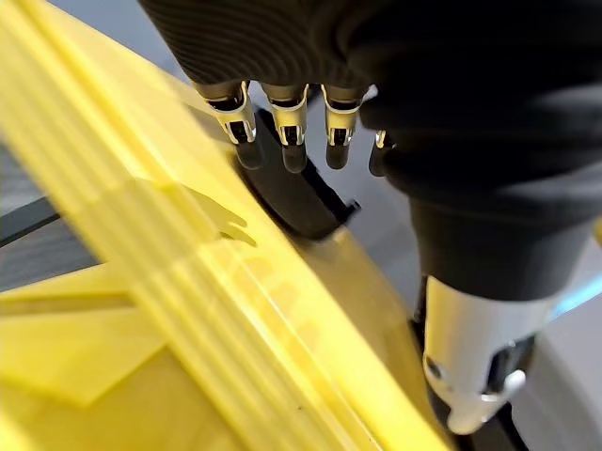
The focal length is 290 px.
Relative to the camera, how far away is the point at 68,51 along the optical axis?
0.374 ft

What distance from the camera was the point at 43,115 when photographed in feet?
0.34

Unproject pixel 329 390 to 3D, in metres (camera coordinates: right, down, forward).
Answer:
(0.008, 0.056, 0.111)

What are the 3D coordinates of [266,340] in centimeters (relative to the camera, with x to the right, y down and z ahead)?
(-1.5, 3.5, 10.4)

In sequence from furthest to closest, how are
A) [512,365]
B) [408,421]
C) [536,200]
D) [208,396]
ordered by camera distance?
[408,421], [208,396], [512,365], [536,200]

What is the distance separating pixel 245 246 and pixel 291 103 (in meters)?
0.07

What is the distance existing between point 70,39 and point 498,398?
7.90 inches

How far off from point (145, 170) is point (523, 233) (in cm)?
11.6

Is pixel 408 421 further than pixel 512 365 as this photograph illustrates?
Yes

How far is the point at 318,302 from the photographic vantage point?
0.564 ft

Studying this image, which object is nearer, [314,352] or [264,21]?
[264,21]

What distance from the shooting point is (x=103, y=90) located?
11.4 cm

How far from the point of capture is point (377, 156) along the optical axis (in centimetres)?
17.0

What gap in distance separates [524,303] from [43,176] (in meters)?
0.15

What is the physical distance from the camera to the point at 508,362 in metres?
0.07

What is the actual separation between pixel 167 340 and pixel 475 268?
0.10m

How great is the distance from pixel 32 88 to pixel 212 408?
0.431 feet

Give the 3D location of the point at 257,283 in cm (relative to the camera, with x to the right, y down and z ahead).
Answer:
(-2.0, 1.6, 11.5)

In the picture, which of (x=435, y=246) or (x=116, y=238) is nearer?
(x=435, y=246)

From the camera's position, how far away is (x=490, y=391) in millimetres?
81

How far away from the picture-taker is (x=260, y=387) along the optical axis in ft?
0.34

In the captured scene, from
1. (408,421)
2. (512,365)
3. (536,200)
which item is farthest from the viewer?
(408,421)

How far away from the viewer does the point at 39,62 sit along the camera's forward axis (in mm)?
106
